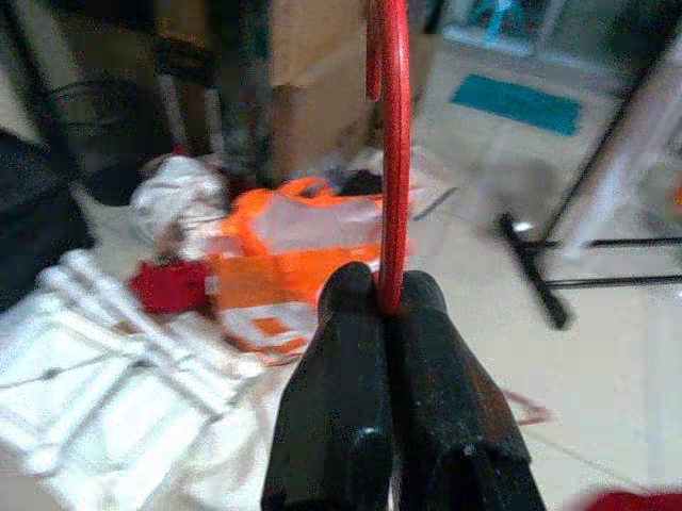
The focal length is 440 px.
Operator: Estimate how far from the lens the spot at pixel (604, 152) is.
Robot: 33.6 in
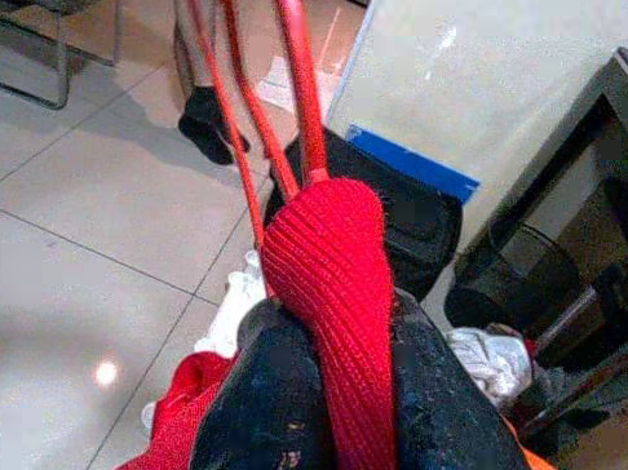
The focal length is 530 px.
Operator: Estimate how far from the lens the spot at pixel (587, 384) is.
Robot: 32.0 in
